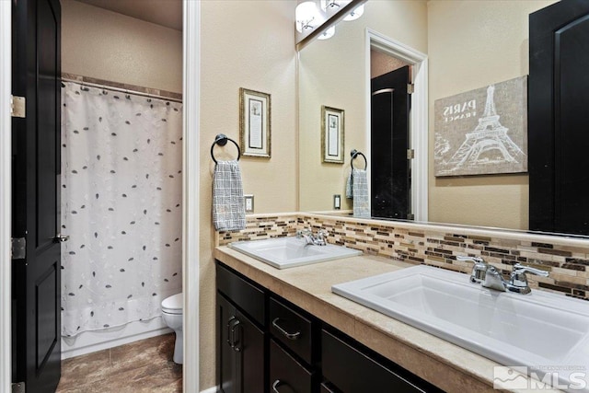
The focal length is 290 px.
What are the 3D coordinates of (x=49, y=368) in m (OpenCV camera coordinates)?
(-1.36, 0.96, 1.61)

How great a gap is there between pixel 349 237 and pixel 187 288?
0.93 m

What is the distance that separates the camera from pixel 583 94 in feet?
2.82

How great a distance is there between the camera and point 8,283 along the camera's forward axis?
4.08ft

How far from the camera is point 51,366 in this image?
65.6 inches

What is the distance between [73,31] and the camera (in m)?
2.24

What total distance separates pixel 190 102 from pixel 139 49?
1.42m

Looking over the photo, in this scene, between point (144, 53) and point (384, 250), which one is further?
point (144, 53)

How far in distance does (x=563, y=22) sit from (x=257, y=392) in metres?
1.69

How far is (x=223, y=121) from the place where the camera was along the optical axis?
66.3 inches

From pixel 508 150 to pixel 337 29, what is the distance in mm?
1245

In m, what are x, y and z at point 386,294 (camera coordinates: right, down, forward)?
(0.30, 0.31, 0.93)

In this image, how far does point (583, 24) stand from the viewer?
0.86 metres

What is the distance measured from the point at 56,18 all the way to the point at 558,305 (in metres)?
2.74

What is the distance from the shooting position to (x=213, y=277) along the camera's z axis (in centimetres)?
167

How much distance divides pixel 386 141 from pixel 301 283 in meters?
0.91

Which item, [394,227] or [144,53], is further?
[144,53]

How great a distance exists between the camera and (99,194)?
2258mm

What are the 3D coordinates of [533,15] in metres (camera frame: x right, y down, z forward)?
(0.80, -0.60, 0.97)

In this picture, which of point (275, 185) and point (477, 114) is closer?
point (477, 114)

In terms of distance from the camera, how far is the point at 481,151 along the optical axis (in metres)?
1.10

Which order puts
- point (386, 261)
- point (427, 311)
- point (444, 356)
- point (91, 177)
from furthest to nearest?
point (91, 177) > point (386, 261) > point (427, 311) > point (444, 356)

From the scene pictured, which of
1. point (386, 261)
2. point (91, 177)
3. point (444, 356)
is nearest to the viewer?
point (444, 356)
